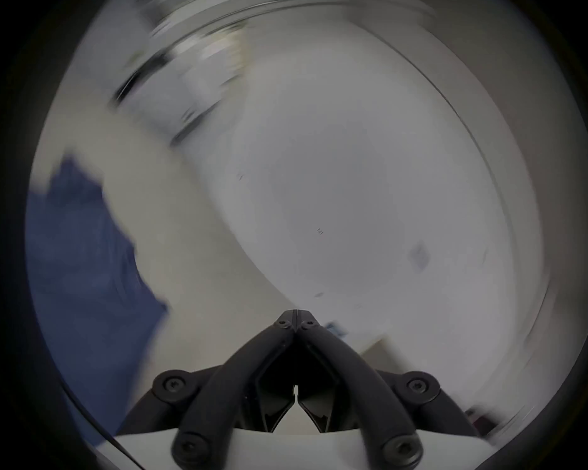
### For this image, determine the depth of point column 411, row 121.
112.0 centimeters.

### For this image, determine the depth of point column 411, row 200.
114.2 centimeters.

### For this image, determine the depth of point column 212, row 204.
117.9 centimeters.

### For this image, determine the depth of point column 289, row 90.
114.3 centimeters.

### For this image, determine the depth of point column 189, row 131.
117.5 centimeters.

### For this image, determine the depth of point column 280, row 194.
117.1 centimeters.

